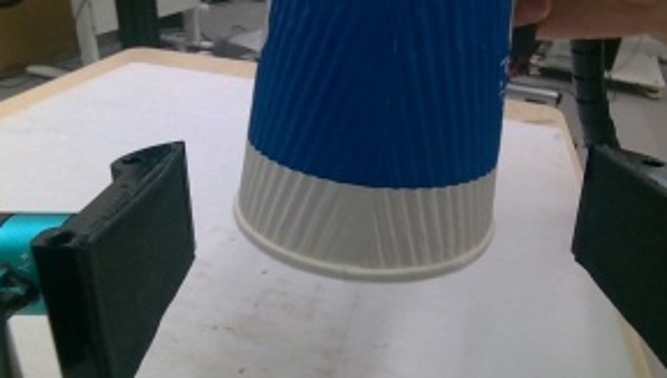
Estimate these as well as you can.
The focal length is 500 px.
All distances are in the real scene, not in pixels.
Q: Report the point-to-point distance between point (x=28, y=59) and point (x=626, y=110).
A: ~280.2 centimeters
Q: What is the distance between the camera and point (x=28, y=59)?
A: ~230.4 centimeters
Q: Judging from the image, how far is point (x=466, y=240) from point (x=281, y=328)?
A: ~16.1 centimeters
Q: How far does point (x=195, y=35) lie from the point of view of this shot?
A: ~270.8 centimeters
